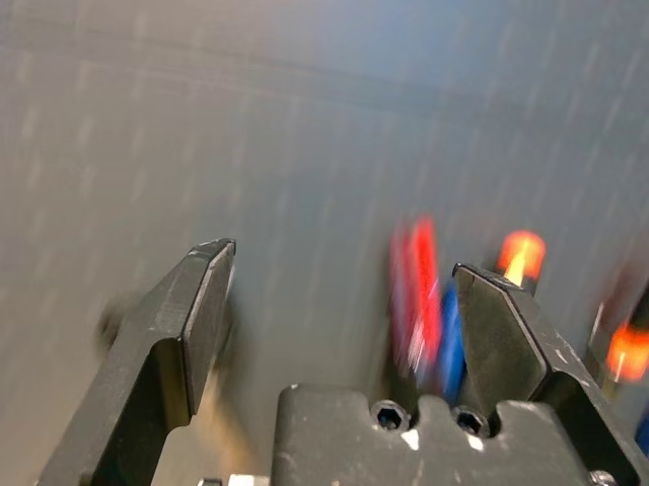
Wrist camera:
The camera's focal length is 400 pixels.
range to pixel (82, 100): 18.7 cm.
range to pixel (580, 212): 22.7 cm.
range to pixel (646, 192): 22.6 cm.
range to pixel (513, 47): 19.7 cm.
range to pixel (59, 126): 19.0 cm.
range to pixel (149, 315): 8.1 cm.
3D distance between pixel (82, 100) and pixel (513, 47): 21.0 cm.
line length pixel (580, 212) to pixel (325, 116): 15.6 cm.
